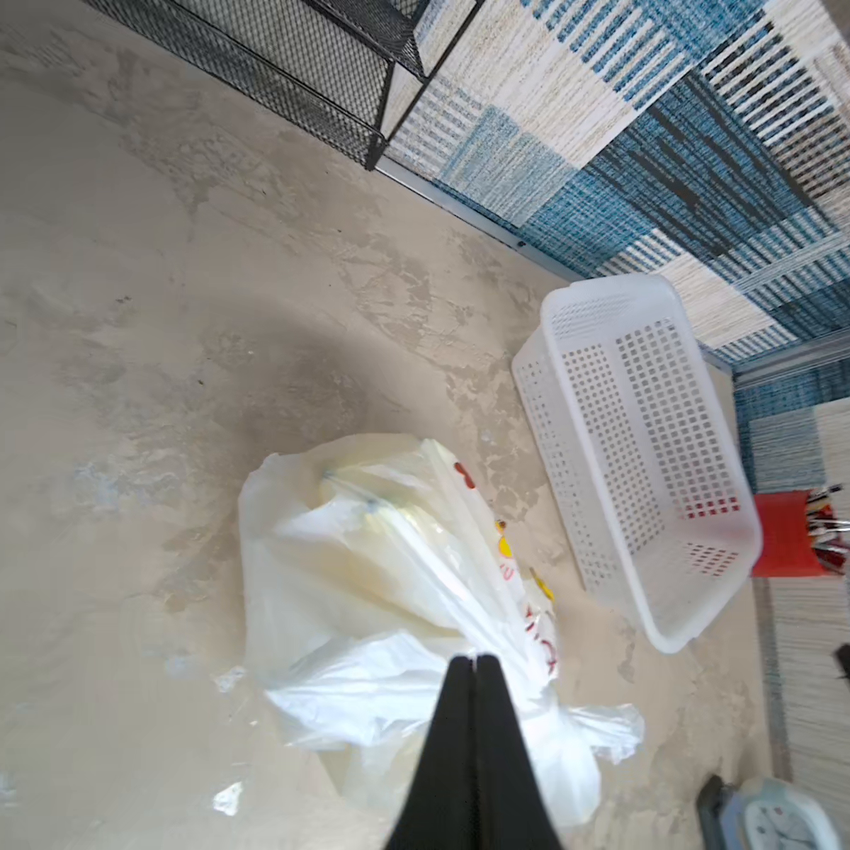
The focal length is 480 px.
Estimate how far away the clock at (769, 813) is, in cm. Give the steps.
True span: about 15.3 cm
Edges: (700, 813), (824, 813)
Apparent span = 824 - 700 = 124 px
Distance from the camera = focal length * true span / apparent span = 480 * 15.3 / 124 = 59.2 cm
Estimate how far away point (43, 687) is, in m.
0.280
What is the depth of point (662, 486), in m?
0.668
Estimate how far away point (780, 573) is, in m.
0.609
